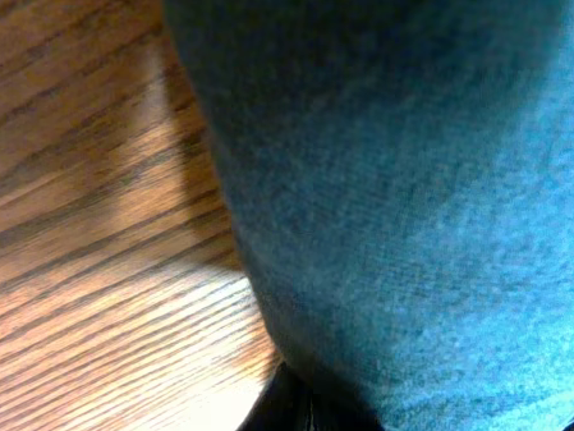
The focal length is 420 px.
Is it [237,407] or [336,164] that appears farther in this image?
[237,407]

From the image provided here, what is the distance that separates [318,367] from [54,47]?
66mm

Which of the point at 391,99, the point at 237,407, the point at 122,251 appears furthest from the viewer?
the point at 237,407

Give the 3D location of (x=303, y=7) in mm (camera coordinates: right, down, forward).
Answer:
(2, -28, 56)

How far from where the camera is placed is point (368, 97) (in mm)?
62

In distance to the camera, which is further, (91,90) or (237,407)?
(237,407)

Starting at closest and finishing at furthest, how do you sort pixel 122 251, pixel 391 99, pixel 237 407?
pixel 391 99 < pixel 122 251 < pixel 237 407

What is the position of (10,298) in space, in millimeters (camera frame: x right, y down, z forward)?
(-54, 16, 84)

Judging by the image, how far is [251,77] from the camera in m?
0.06

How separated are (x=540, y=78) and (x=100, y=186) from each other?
2.98 inches

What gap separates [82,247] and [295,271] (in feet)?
0.14

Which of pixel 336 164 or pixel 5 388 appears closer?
pixel 336 164

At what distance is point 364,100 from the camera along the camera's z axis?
0.204 ft

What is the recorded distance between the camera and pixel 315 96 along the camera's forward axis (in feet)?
0.20

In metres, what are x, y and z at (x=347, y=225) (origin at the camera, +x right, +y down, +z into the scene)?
(0.011, 0.002, 0.074)

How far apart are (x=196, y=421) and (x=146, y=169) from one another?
10.2 cm

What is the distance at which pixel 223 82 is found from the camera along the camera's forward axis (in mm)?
64

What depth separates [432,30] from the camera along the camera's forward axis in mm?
58

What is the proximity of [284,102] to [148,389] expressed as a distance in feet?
0.31

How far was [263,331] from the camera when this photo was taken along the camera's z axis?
0.12m

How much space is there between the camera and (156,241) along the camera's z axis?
0.284 ft

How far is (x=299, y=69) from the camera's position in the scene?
0.198 feet
